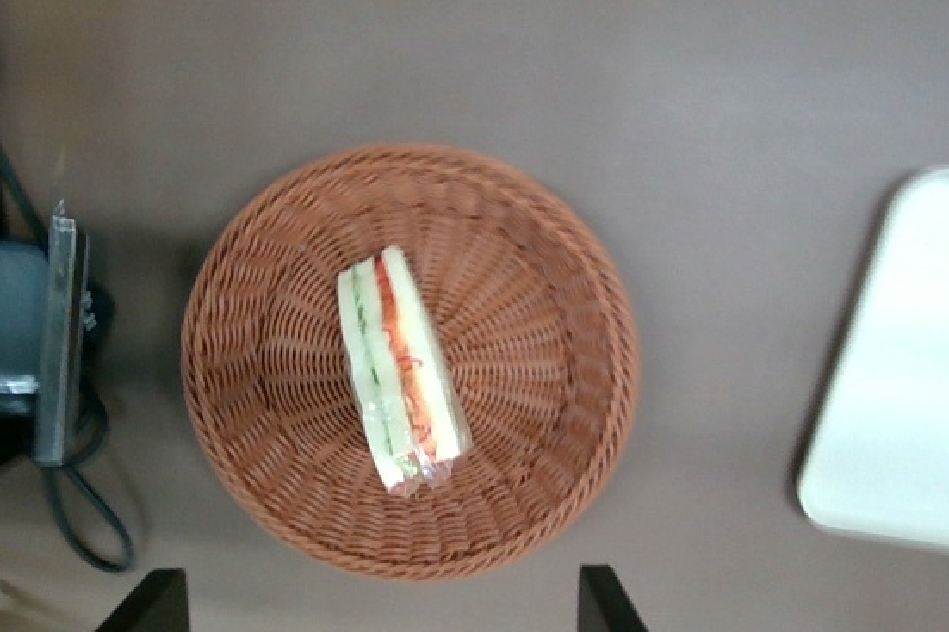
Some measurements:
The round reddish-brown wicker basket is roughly 29.0 cm across.
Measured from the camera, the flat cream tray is 47.7 cm away.
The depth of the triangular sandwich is 39.8 cm.
